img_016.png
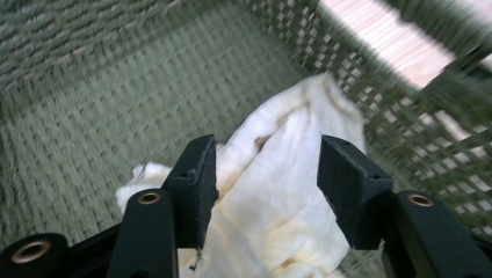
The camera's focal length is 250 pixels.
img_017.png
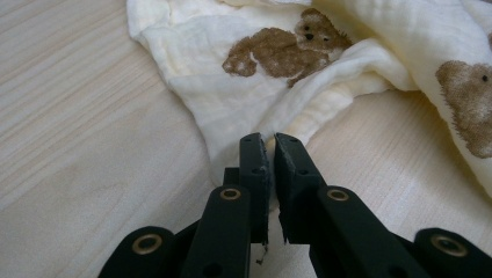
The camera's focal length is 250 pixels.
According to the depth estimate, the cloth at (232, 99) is 11.0 cm from the camera.
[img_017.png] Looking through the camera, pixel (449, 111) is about 9.6 cm away.
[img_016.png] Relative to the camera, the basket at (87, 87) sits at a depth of 23.9 cm.
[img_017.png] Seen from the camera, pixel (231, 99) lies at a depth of 11.0 cm.
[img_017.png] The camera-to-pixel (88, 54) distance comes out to 13.2 cm.
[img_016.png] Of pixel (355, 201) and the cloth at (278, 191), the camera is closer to pixel (355, 201).
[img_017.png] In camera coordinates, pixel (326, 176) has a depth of 11.6 cm.
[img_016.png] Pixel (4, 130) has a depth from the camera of 22.6 cm.
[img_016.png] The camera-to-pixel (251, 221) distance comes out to 17.9 cm.
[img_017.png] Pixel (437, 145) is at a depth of 12.5 cm.
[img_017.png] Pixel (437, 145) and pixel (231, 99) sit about 10.5 cm from each other.
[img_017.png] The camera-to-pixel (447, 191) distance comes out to 11.7 cm.
